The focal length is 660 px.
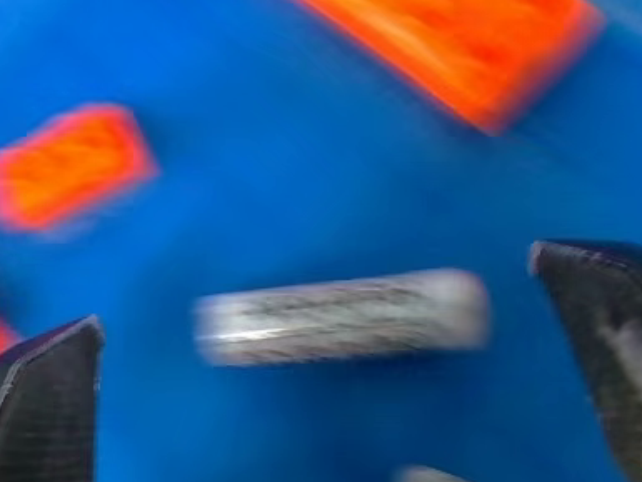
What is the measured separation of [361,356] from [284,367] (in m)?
0.015

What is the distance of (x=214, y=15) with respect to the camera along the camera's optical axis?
15.7 centimetres

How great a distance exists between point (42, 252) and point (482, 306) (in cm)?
9.3

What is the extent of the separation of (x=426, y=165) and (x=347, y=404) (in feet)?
0.165

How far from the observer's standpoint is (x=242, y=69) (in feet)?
0.497

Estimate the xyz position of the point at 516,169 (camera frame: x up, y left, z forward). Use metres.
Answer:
(0.014, -0.037, 0.134)

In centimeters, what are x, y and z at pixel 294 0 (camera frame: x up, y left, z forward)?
(5.5, 0.6, 15.3)

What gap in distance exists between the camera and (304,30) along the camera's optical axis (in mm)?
151

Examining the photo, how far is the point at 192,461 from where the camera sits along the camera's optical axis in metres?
0.123

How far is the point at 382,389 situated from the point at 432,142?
2.00 inches

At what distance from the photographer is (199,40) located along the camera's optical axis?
0.155 m

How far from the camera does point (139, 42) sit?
0.516 ft

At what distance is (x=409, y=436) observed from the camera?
0.122 meters

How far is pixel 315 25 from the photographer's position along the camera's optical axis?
15.1 cm

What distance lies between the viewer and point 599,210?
0.425ft

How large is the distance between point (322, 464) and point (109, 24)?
11.5cm

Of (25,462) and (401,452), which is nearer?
(25,462)

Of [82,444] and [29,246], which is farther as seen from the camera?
[29,246]

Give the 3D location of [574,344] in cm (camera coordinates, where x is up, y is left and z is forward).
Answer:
(-1.5, -3.6, 9.9)

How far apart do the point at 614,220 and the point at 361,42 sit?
0.202 feet

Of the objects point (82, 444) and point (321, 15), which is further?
point (321, 15)
